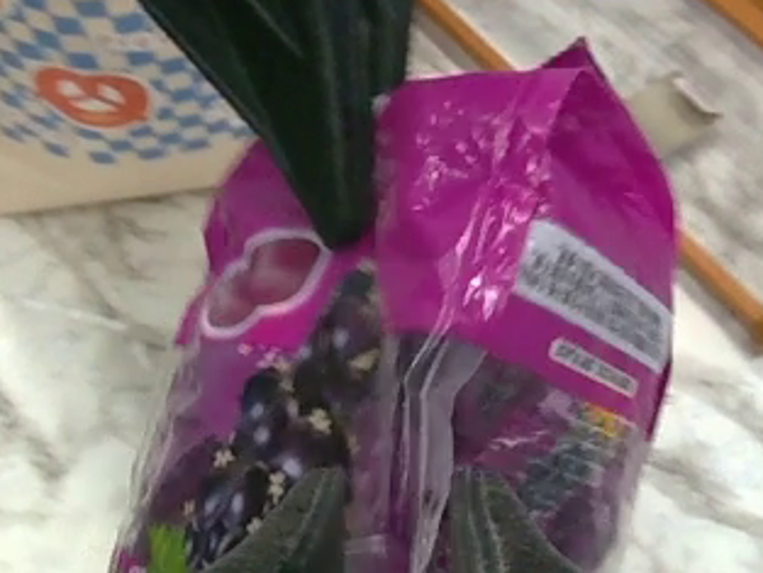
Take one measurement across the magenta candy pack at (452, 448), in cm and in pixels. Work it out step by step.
True size ~ 10.3 cm
Opposite edges: (182, 358), (628, 507)
Apparent size = sqrt((628 - 182)**2 + (507 - 358)**2) = 470 px
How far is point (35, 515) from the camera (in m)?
0.476
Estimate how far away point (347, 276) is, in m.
0.191
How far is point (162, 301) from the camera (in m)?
0.539
